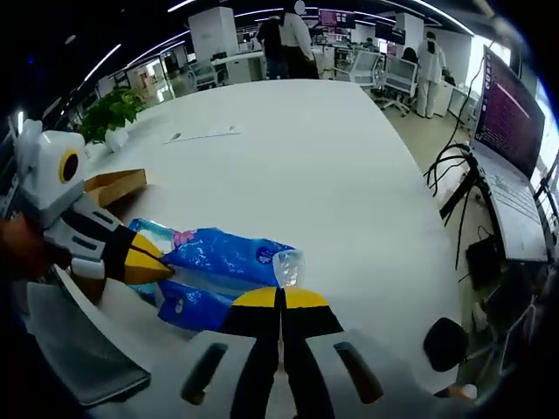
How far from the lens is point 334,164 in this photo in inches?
13.96

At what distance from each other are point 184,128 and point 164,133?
0.11 meters

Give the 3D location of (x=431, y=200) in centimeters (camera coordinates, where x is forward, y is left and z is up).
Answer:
(27.5, -30.1, 1.2)

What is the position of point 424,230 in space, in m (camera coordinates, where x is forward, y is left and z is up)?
(0.241, -0.245, -0.042)

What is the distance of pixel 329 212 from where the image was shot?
28.5 centimetres

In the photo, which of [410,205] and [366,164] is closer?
[410,205]

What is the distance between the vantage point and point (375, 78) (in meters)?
1.75

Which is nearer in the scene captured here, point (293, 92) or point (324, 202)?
point (324, 202)

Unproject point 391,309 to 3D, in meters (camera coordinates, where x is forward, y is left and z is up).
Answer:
(0.180, -0.146, -0.135)

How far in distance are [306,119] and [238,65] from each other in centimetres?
288.8

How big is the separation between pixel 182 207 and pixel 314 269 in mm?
264

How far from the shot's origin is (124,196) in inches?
14.58

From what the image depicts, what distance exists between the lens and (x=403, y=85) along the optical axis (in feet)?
5.71

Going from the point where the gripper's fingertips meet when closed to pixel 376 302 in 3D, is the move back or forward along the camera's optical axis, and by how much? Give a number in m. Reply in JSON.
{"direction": "forward", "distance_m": 0.063}

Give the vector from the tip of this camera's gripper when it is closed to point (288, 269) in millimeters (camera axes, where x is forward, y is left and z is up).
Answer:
(1, 5, 9)

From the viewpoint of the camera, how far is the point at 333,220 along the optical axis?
276mm

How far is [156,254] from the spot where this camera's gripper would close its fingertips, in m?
0.13

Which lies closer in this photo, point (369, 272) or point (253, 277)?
point (253, 277)

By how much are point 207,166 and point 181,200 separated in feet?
0.34

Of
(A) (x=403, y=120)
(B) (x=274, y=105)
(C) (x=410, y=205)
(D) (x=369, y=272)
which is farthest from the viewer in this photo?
(A) (x=403, y=120)

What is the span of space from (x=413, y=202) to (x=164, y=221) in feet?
1.56

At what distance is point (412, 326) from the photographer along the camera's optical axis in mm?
157

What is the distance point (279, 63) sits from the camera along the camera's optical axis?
6.783 feet

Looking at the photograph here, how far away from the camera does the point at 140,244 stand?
0.13 meters

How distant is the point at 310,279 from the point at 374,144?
0.36m

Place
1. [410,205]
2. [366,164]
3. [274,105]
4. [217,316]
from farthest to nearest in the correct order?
[274,105] → [366,164] → [410,205] → [217,316]

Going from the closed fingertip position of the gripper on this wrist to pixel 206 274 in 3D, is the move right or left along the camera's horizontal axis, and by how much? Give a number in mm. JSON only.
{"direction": "left", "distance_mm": 68}
